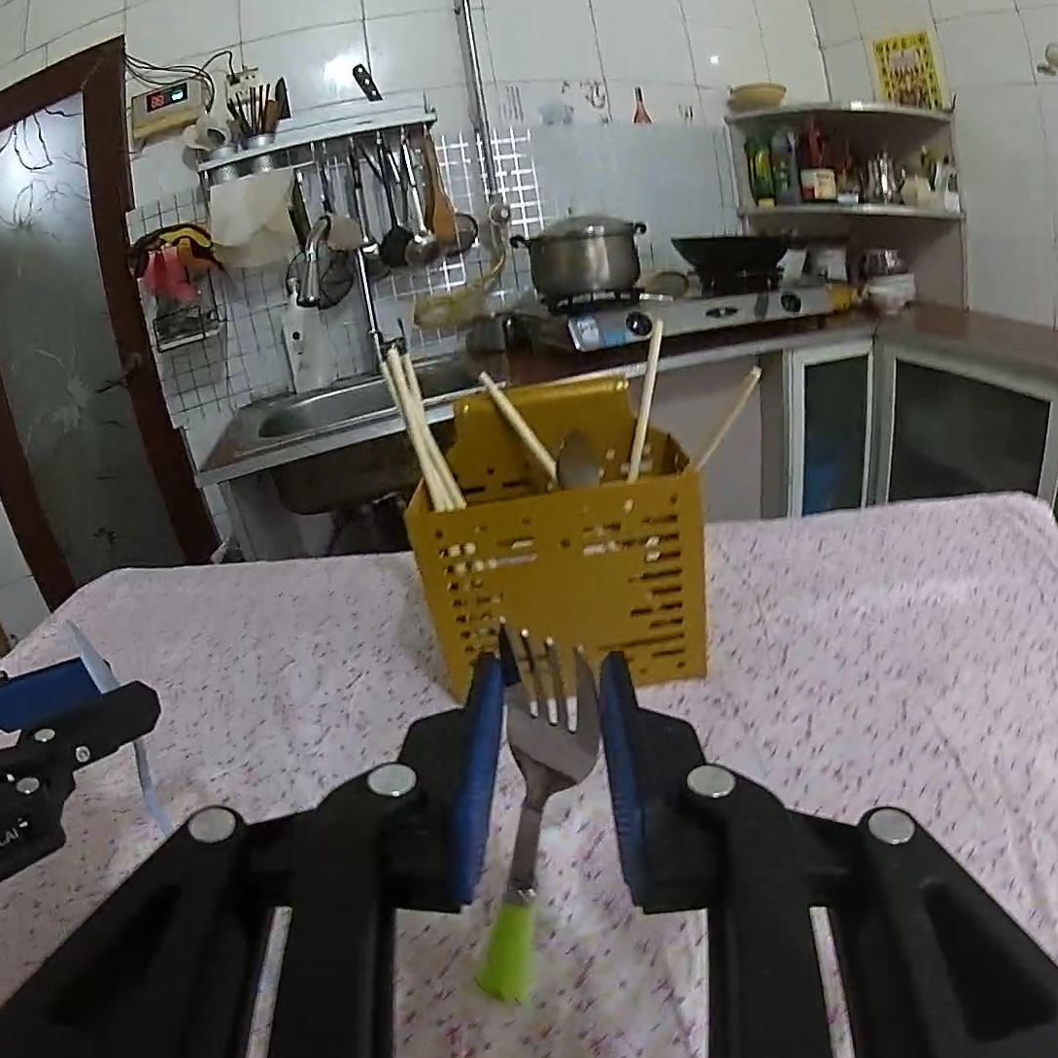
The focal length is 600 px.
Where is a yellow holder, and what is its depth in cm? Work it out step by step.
Pixel: (597, 568)
Opposite edges: (413, 549), (703, 524)
Span in the image = √((703 − 413)² + (549 − 524)²) = 291 px
Real span ≈ 15.0 cm
Depth = focal length × real span / span in the image = 600 × 15.0 / 291 = 30.9 cm
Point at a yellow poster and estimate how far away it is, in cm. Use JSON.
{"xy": [904, 59], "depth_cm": 127.3}
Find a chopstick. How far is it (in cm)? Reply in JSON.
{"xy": [640, 437], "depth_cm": 35.3}
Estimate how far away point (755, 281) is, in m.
1.356
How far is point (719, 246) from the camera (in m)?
1.290
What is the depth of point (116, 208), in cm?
108.1
